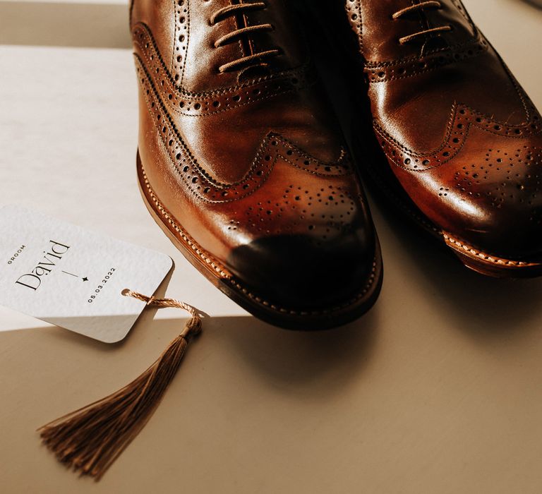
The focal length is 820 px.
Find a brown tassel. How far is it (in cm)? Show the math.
Pixel: (118, 408)
Opposite edges: (68, 465), (197, 314)
Span in pixels = sqrt((197 - 68)**2 + (465 - 314)**2) = 199 px
True span ~ 8.1 cm
Depth = focal length * true span / span in pixels = 820 * 8.1 / 199 = 33.4 cm
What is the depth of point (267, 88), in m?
0.37
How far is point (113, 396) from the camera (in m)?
0.34
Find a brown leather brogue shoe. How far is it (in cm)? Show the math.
Pixel: (252, 161)
Opposite edges: (176, 0), (328, 324)
Span in pixels = sqrt((328 - 176)**2 + (324 - 0)**2) = 358 px
True span ~ 15.9 cm
Depth = focal length * true span / span in pixels = 820 * 15.9 / 358 = 36.4 cm
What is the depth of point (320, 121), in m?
0.38
